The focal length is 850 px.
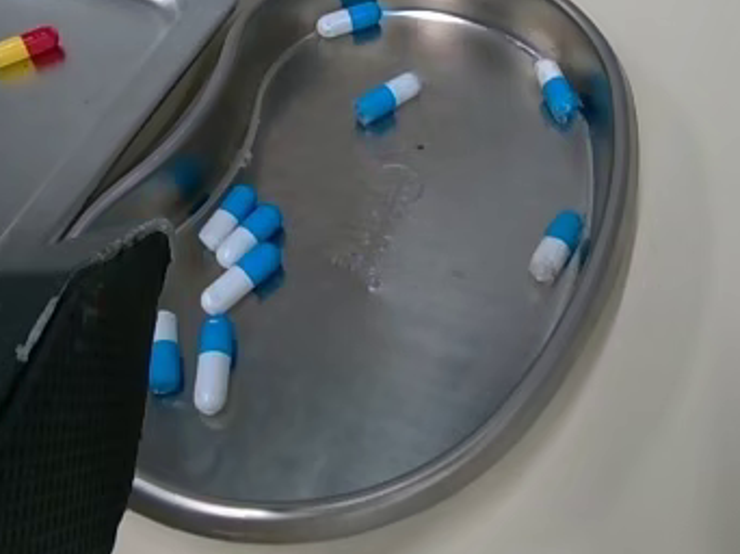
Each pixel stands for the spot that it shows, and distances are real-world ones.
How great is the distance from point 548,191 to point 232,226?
0.08 metres

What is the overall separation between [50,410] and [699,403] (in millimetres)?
149

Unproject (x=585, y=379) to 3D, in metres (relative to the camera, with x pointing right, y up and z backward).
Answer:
(0.047, -0.022, -0.188)

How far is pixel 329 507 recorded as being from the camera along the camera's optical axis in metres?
0.16

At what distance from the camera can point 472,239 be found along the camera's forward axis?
0.699ft

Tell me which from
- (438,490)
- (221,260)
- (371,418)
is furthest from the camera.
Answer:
(221,260)

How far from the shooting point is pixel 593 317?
18.0 cm

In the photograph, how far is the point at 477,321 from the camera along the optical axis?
19.8cm

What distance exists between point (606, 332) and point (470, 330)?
0.03 metres

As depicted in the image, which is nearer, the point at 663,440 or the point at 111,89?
the point at 663,440

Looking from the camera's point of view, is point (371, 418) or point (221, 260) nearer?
point (371, 418)

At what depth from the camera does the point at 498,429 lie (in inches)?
6.47

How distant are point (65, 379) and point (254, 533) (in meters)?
0.09

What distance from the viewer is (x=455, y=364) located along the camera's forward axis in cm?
19.2

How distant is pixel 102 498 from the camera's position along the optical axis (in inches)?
3.21

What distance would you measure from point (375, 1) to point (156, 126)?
0.265 feet

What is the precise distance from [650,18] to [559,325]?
0.13 m

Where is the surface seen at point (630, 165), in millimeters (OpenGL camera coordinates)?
(62, 27, -199)

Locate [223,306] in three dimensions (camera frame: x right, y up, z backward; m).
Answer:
(-0.034, -0.006, -0.202)

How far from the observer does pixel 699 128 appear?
0.741 ft

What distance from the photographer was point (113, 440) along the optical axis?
3.28 inches

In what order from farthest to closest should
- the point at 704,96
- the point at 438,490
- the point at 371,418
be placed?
the point at 704,96 → the point at 371,418 → the point at 438,490
